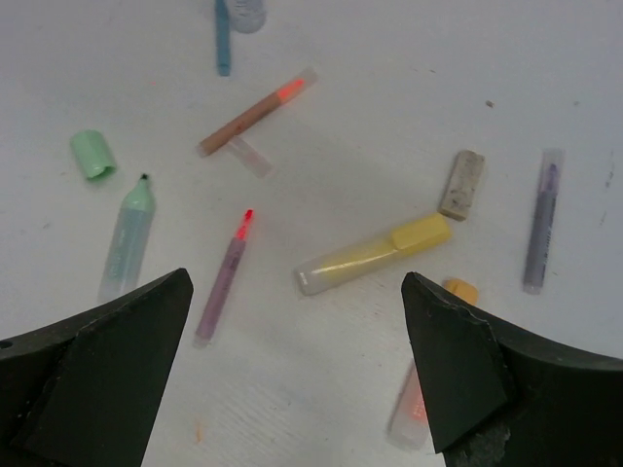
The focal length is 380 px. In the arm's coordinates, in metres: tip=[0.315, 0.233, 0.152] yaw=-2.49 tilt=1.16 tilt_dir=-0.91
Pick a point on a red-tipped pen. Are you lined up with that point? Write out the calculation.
Red-tipped pen: pixel (224, 277)
Spot straight below the gripper: (308, 311)
Offset right in the picture ≈ -0.062 m
Offset up in the picture ≈ 0.023 m
Picture right, in the arm's axes = (cos(yaw), sin(yaw)) = (cos(-2.49), sin(-2.49)) = (-0.795, -0.606)
Picture up, in the arm's axes = (-sin(yaw), cos(yaw)) = (0.606, -0.795)
Move = offset right * picture right + offset up * picture up = -0.062 * (-0.795, -0.606) + 0.023 * (0.606, -0.795) = (0.063, 0.019) m
New position = tip + move = (0.315, 0.233) + (0.063, 0.019) = (0.378, 0.252) m
Length of the move = sqrt(0.063^2 + 0.019^2) = 0.066 m
Lined up (within 0.02 m)? 0.066 >= 0.02, so no
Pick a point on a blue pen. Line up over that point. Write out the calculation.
Blue pen: pixel (222, 38)
Spot straight below the gripper: (308, 311)
Offset right in the picture ≈ -0.076 m
Offset up in the picture ≈ 0.234 m
Picture right, in the arm's axes = (cos(yaw), sin(yaw)) = (cos(-2.49), sin(-2.49)) = (-0.795, -0.606)
Picture up, in the arm's axes = (-sin(yaw), cos(yaw)) = (0.606, -0.795)
Move = offset right * picture right + offset up * picture up = -0.076 * (-0.795, -0.606) + 0.234 * (0.606, -0.795) = (0.202, -0.140) m
New position = tip + move = (0.315, 0.233) + (0.202, -0.140) = (0.517, 0.093) m
Length of the move = sqrt(0.202^2 + (-0.140)^2) = 0.246 m
Lined up to begin with (within 0.02 m)? 0.246 >= 0.02, so no
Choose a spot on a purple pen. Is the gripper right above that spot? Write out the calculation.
Purple pen: pixel (540, 218)
Spot straight below the gripper: (308, 311)
Offset right in the picture ≈ 0.178 m
Offset up in the picture ≈ 0.070 m
Picture right, in the arm's axes = (cos(yaw), sin(yaw)) = (cos(-2.49), sin(-2.49)) = (-0.795, -0.606)
Picture up, in the arm's axes = (-sin(yaw), cos(yaw)) = (0.606, -0.795)
Move = offset right * picture right + offset up * picture up = 0.178 * (-0.795, -0.606) + 0.070 * (0.606, -0.795) = (-0.099, -0.164) m
New position = tip + move = (0.315, 0.233) + (-0.099, -0.164) = (0.216, 0.069) m
Length of the move = sqrt((-0.099)^2 + (-0.164)^2) = 0.192 m
Lined up (within 0.02 m)? 0.192 >= 0.02, so no
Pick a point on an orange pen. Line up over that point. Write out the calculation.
Orange pen: pixel (256, 111)
Spot straight below the gripper: (308, 311)
Offset right in the picture ≈ -0.043 m
Offset up in the picture ≈ 0.160 m
Picture right, in the arm's axes = (cos(yaw), sin(yaw)) = (cos(-2.49), sin(-2.49)) = (-0.795, -0.606)
Picture up, in the arm's axes = (-sin(yaw), cos(yaw)) = (0.606, -0.795)
Move = offset right * picture right + offset up * picture up = -0.043 * (-0.795, -0.606) + 0.160 * (0.606, -0.795) = (0.131, -0.101) m
New position = tip + move = (0.315, 0.233) + (0.131, -0.101) = (0.446, 0.132) m
Length of the move = sqrt(0.131^2 + (-0.101)^2) = 0.165 m
Lined up to begin with (within 0.02 m)? 0.165 >= 0.02, so no
